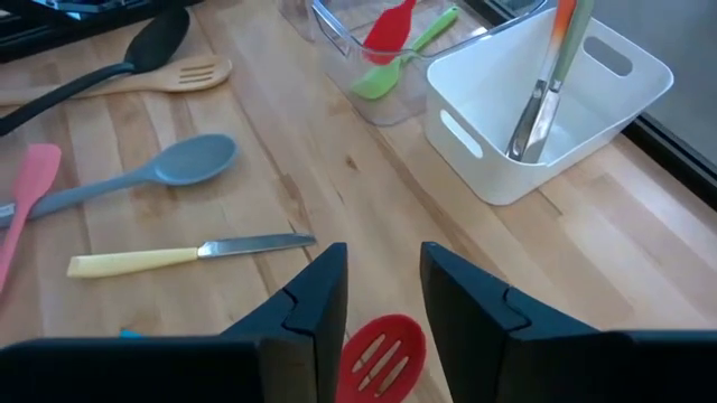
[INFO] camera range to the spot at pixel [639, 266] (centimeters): 32.0
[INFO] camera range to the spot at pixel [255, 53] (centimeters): 47.4
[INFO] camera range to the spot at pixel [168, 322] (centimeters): 30.3
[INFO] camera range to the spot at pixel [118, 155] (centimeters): 39.3
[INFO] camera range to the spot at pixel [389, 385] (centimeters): 27.1
